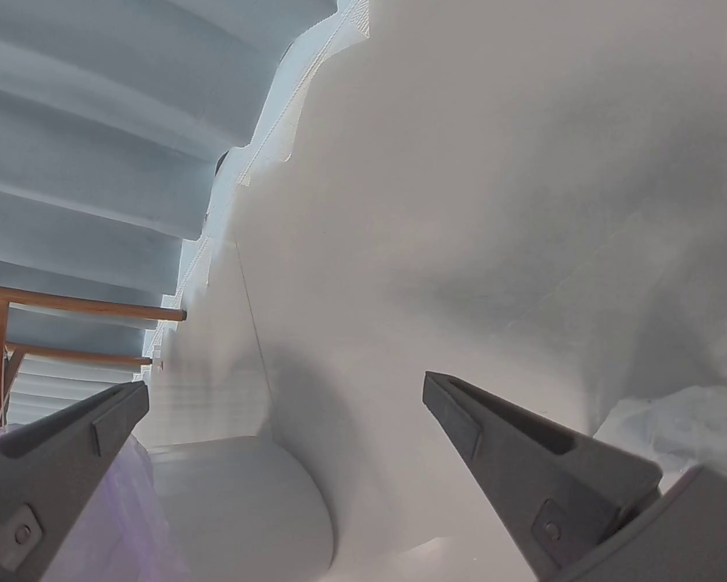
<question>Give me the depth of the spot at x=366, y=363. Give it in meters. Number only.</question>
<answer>0.259</answer>
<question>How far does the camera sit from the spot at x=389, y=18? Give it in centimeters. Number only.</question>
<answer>28.5</answer>
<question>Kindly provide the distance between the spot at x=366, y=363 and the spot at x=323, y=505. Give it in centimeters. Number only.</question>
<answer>13.7</answer>
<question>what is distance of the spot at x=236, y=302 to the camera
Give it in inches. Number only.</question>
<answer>17.2</answer>
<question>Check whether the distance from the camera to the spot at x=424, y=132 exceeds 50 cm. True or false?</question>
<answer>false</answer>
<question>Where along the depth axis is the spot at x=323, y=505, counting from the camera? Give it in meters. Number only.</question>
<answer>0.246</answer>
